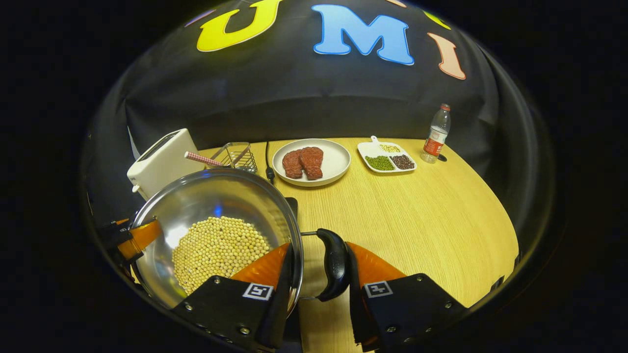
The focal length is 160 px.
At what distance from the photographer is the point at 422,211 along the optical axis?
27.9 cm

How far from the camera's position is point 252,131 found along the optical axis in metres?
0.49

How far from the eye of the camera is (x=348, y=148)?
479 millimetres

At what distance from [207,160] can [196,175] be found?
0.08m

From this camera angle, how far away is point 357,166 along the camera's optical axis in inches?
16.12

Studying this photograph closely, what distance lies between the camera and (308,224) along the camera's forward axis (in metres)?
0.28

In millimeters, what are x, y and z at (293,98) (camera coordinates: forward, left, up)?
(422, 67, 284)

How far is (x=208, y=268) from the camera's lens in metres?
0.14

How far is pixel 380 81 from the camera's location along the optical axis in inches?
14.80

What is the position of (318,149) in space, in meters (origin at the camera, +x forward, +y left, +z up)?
(0.438, -0.010, 0.098)

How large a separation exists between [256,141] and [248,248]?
45.7 centimetres

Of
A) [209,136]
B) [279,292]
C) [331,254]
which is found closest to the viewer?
[279,292]

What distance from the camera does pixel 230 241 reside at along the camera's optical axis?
174 mm

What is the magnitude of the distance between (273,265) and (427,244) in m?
0.28

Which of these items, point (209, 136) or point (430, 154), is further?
point (209, 136)

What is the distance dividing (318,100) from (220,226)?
45.3cm

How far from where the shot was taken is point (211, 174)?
192 millimetres

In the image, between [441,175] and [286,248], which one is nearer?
[286,248]

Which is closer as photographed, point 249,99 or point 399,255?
point 399,255

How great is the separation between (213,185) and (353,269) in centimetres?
21.5

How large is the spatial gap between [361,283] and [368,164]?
1.161 ft

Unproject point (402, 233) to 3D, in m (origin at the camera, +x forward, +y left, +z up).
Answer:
(0.246, -0.161, -0.111)

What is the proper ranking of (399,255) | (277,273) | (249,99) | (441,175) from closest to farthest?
1. (277,273)
2. (399,255)
3. (441,175)
4. (249,99)
